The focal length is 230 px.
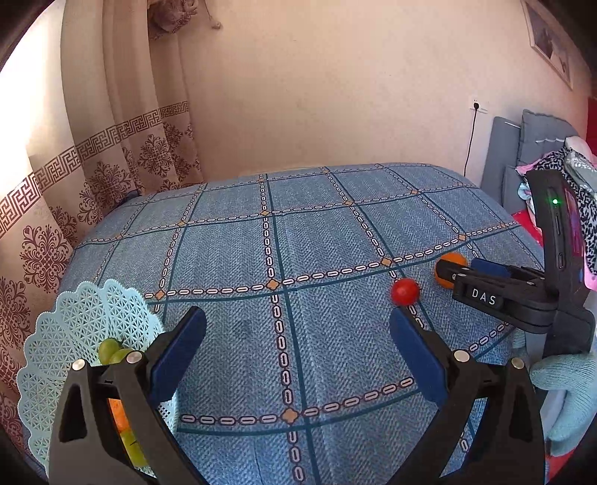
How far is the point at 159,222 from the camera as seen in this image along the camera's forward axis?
317 mm

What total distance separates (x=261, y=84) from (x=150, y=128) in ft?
1.70

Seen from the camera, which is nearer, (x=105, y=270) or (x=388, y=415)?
(x=388, y=415)

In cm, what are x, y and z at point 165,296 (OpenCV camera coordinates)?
(-13.9, 5.5, 21.4)

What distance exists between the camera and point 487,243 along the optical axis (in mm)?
239

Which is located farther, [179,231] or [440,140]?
[440,140]

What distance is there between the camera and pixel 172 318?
194 mm

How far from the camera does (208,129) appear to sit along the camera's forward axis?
88.1 centimetres

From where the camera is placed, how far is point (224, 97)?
0.81 m

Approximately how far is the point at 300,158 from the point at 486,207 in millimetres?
854

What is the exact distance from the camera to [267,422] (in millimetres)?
129

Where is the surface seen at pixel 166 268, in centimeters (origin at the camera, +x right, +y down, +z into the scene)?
(-15.4, 2.9, 24.2)

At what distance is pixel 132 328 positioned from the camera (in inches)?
6.30

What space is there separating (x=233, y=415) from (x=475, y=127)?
156.5 cm

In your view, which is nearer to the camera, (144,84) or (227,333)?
(227,333)

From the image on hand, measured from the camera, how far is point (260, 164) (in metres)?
1.02

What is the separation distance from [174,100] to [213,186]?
66.3 cm
